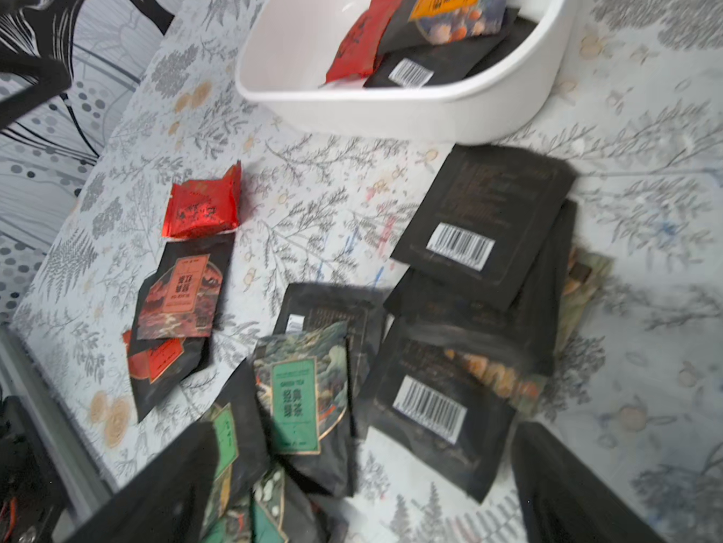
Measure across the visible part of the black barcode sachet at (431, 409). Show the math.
Actual size ≈ 3.5 cm
Endpoints: (398, 390), (461, 427)
Apparent size = √((461 − 398)² + (427 − 390)²) = 73 px
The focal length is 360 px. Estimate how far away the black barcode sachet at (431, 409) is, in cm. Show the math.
Depth = focal length × actual size ÷ apparent size = 360 × 3.5 ÷ 73 = 17.3 cm
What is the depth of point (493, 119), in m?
0.20
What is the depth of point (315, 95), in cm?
22.9
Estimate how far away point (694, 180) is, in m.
0.17
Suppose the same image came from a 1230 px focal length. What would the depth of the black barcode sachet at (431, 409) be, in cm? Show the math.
Depth = focal length × actual size ÷ apparent size = 1230 × 3.5 ÷ 73 = 59.0 cm
